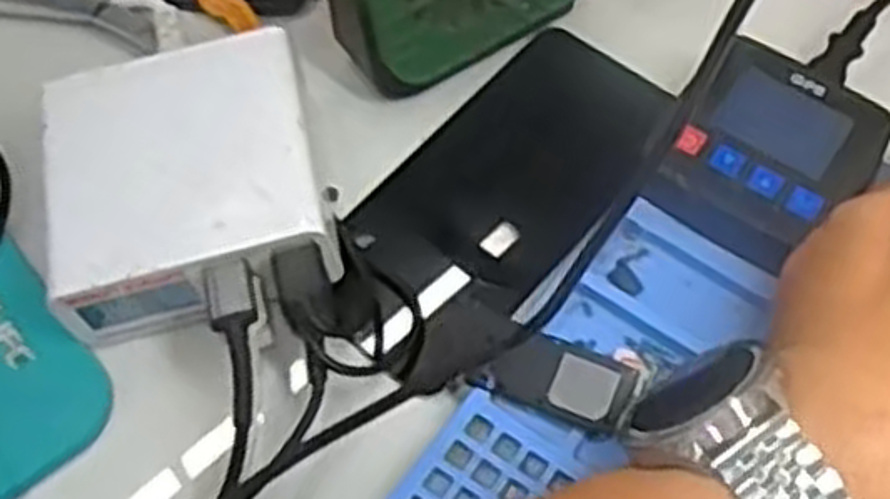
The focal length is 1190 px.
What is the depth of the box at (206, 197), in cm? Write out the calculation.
Edges: (46, 277), (331, 206)
Real size ~ 9.9 cm
Apparent size = sqrt((331 - 46)**2 + (277 - 206)**2) = 294 px
Depth = focal length * real size / apparent size = 1190 * 9.9 / 294 = 40.1 cm
